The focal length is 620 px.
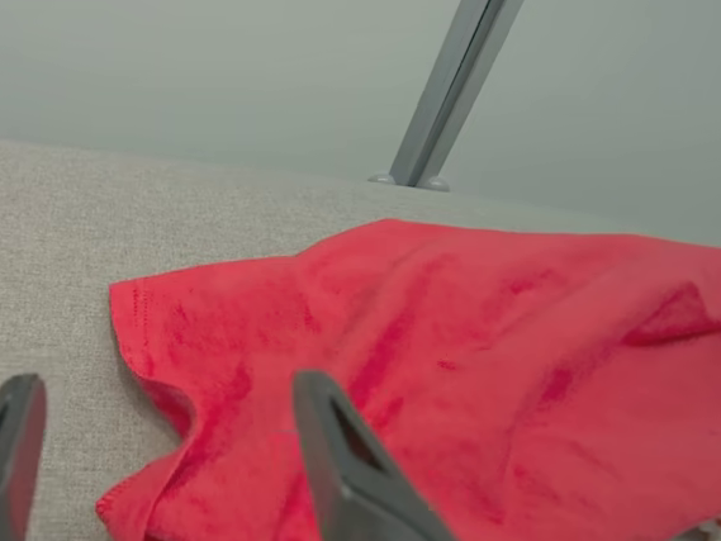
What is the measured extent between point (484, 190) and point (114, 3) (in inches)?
19.29

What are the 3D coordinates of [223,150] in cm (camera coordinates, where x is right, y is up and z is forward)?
(-15.4, 13.9, 71.3)

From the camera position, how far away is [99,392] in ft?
0.73

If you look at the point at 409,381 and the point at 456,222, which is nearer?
the point at 409,381

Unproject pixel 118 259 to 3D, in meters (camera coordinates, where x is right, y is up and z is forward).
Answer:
(-0.118, 0.008, 0.295)

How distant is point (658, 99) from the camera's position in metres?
0.83

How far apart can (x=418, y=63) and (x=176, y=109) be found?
0.851ft

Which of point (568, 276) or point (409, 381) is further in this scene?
point (568, 276)

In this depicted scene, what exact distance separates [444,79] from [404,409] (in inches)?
22.84

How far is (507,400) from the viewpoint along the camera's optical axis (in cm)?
23.7

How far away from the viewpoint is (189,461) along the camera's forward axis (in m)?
0.18

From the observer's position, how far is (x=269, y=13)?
2.107 ft

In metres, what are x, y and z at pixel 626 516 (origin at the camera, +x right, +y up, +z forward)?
(0.083, -0.079, 0.218)

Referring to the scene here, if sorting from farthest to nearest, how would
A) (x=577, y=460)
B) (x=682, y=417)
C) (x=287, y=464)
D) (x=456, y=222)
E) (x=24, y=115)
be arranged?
(x=24, y=115)
(x=456, y=222)
(x=682, y=417)
(x=577, y=460)
(x=287, y=464)

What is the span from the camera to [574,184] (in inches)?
34.64

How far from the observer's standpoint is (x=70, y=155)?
1.280 feet

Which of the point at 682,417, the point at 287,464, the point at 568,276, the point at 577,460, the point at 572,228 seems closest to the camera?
the point at 287,464

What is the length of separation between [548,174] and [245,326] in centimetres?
67.4

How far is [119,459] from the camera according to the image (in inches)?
8.01

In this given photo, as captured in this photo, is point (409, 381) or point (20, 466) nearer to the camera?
point (20, 466)

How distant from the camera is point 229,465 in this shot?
181 millimetres

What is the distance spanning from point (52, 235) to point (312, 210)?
0.537 feet

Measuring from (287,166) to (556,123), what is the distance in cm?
31.4
